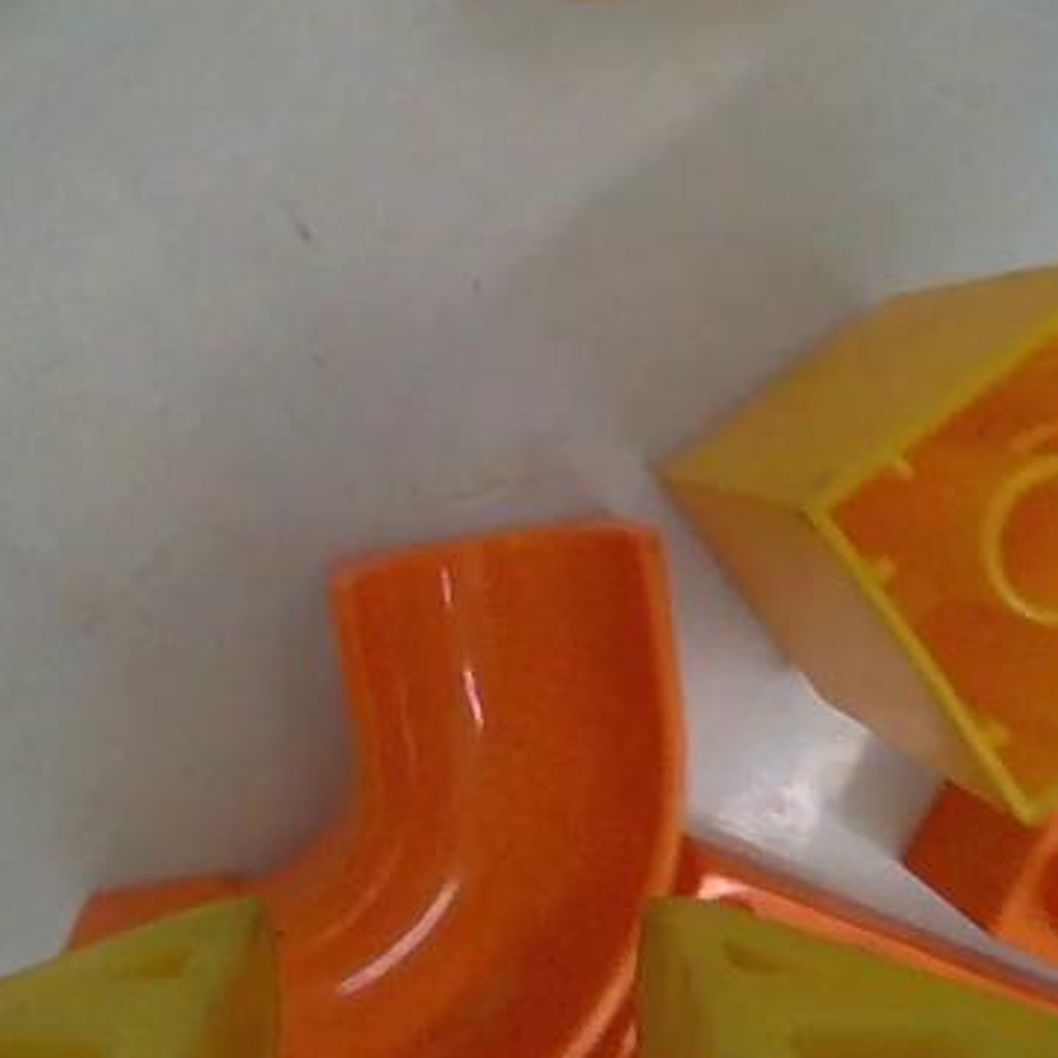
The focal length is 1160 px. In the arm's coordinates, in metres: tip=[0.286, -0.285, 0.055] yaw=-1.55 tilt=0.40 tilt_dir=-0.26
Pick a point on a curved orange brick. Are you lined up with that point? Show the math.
Curved orange brick: at (496, 800)
Going straight down, the gripper lands at: (429, 857)
Offset right in the picture ≈ 0.007 m
Offset up in the picture ≈ 0.006 m
Picture right, in the arm's axes = (cos(yaw), sin(yaw)) = (cos(-1.55), sin(-1.55)) = (0.021, -1.000)
Picture up, in the arm's axes = (-sin(yaw), cos(yaw)) = (1.000, 0.021)
Move = offset right * picture right + offset up * picture up = 0.007 * (0.021, -1.000) + 0.006 * (1.000, 0.021) = (0.006, -0.007) m
Goal = tip + move = (0.286, -0.285) + (0.006, -0.007) = (0.292, -0.292) m
Distance to move = sqrt(0.006^2 + (-0.007)^2) = 0.009 m
Lined up (within 0.02 m)? 0.009 < 0.02, so yes
